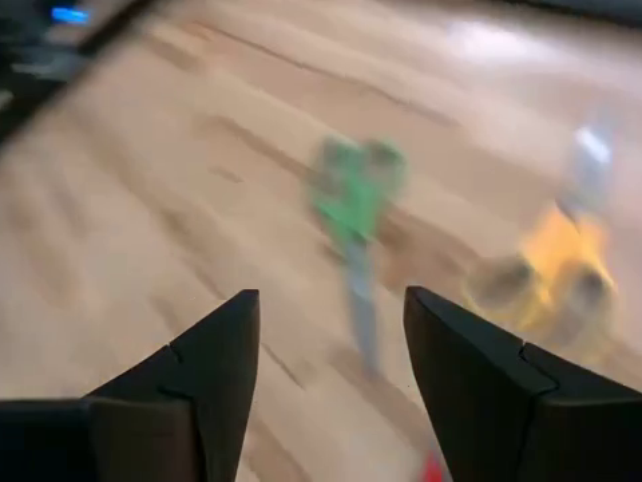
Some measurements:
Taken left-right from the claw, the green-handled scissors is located 3.8 cm to the right.
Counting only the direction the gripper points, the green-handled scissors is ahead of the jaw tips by 25.5 cm.
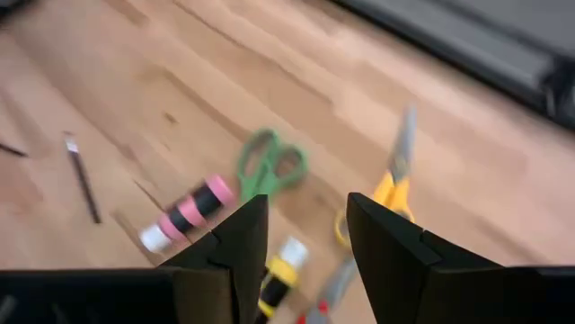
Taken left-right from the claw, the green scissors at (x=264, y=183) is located 3.4 cm to the left.
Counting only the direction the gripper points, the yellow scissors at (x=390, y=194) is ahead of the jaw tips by 17.7 cm.
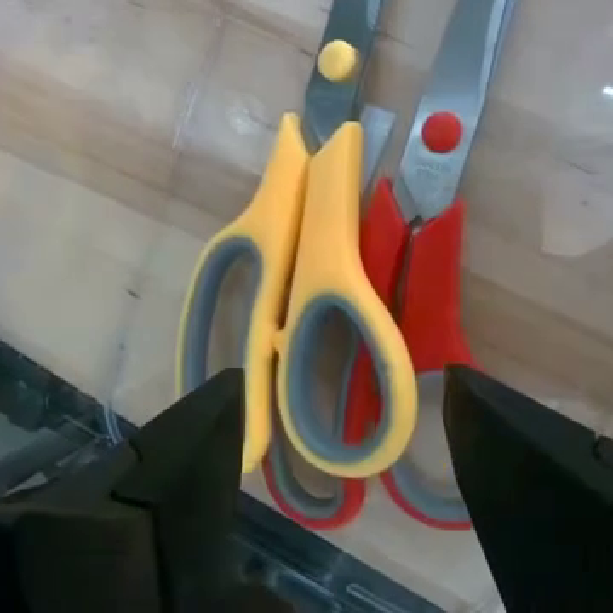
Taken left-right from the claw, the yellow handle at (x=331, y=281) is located 0.4 cm to the left.
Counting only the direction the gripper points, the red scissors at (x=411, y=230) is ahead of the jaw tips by 4.6 cm.
